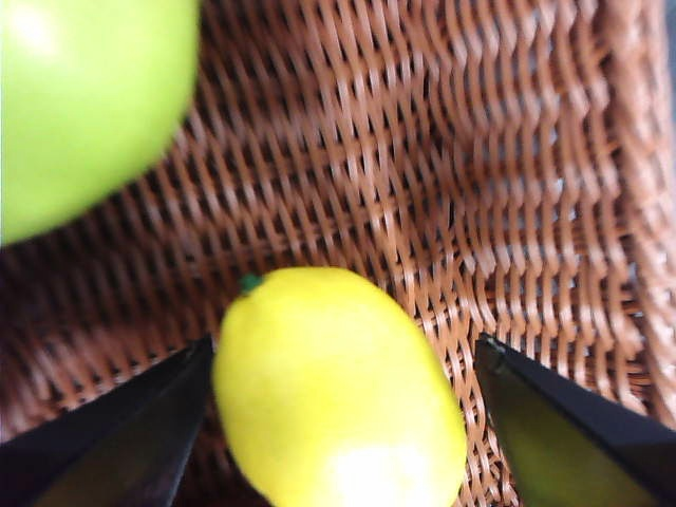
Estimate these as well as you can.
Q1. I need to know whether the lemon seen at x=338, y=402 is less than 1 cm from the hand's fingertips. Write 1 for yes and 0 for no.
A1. 0

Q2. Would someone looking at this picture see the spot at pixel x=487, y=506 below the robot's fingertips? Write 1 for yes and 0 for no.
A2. 1

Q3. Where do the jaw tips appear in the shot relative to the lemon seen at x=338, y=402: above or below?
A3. above

